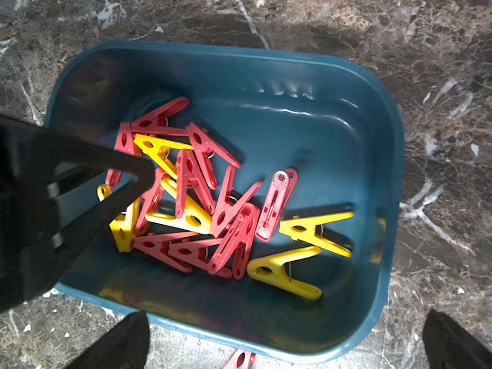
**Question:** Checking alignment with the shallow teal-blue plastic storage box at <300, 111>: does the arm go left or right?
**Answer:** Right, no doubt.

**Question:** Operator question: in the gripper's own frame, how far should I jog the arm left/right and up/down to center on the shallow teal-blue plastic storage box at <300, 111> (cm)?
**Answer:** Shift 1.2 cm to the right and 2.3 cm up.

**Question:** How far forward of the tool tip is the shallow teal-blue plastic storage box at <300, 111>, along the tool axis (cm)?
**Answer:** About 15.9 cm, forward only.

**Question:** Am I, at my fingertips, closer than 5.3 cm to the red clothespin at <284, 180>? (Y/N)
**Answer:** N.

